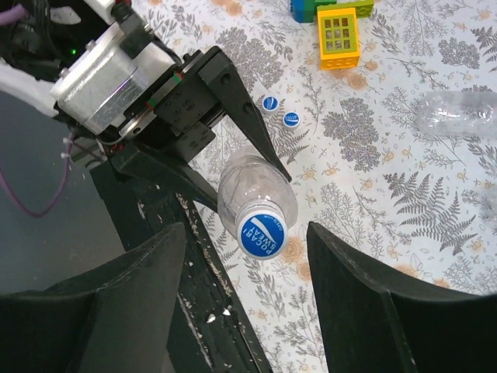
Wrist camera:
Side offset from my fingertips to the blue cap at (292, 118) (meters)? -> 0.073 m to the right
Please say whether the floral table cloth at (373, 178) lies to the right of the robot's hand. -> yes
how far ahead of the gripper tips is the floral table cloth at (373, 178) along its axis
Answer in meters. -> 0.249 m
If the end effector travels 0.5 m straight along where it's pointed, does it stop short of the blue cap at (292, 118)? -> no
